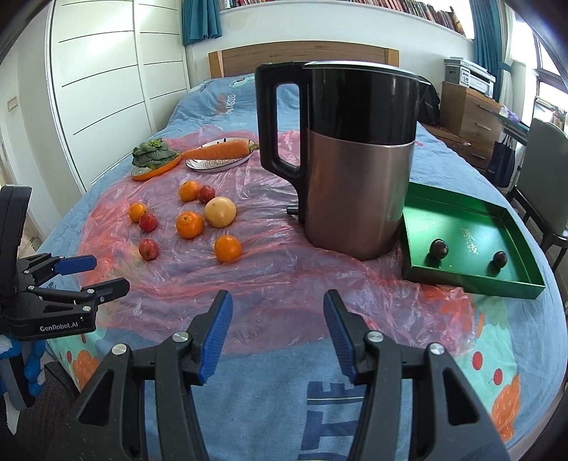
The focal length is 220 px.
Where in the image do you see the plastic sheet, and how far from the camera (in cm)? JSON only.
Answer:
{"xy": [284, 284], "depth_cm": 24.6}

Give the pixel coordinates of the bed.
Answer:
(492, 337)

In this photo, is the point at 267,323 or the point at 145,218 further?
the point at 145,218

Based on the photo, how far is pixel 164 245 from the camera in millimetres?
321

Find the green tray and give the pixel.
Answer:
[504, 227]

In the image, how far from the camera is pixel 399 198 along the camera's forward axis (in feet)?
0.75

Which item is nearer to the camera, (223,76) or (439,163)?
(439,163)

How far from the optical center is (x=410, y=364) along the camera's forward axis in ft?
0.20

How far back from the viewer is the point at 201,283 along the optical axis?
26.0 cm

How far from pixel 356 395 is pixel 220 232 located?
28.9 centimetres

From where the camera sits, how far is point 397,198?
0.738ft

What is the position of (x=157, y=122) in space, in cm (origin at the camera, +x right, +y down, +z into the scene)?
(-89.2, -86.1, 128.2)

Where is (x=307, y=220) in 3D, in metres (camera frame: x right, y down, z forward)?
(0.042, -0.025, 0.307)

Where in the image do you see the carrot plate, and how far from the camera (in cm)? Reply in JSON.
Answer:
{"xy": [213, 165], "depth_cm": 50.5}

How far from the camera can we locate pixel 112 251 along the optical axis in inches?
12.28

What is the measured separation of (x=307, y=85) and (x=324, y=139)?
2.50 inches

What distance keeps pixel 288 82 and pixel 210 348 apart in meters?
0.25

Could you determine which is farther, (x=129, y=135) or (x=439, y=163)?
(x=129, y=135)

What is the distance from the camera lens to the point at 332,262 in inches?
10.29

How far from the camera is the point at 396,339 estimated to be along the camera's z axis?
178 mm

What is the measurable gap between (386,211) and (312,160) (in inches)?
4.17

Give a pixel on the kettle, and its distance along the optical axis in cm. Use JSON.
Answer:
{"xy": [359, 163], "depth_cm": 19.8}
